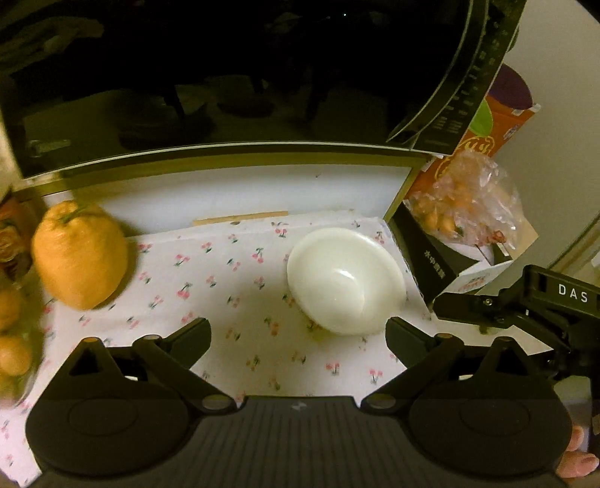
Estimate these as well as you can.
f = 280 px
The estimated depth of the black microwave seen at (233,75) from the camera is 5.9 inches.
The z-distance from the camera to the white bowl seen at (347,285) is 11.3 inches.
The scene depth at the large orange citrus fruit seen at (79,253) is 6.4 inches.
The scene depth at the white cloth seen at (240,293) is 10.1 inches.
The spot at pixel (278,314) is at a depth of 10.0 inches.
In camera coordinates, the spot at pixel (116,370) has a depth of 2.5 inches.
The distance between the lens and the spot at pixel (403,428) is 1.9 inches.
